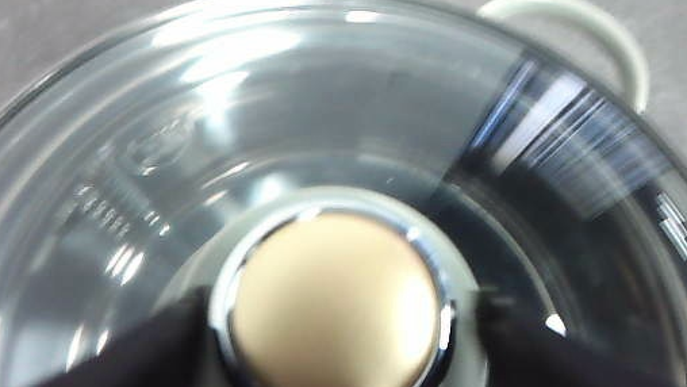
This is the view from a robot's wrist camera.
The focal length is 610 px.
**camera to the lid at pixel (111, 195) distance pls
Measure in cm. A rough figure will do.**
21 centimetres

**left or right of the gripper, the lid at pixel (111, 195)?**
left

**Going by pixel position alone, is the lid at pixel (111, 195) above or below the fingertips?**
above

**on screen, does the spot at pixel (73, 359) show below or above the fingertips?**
below

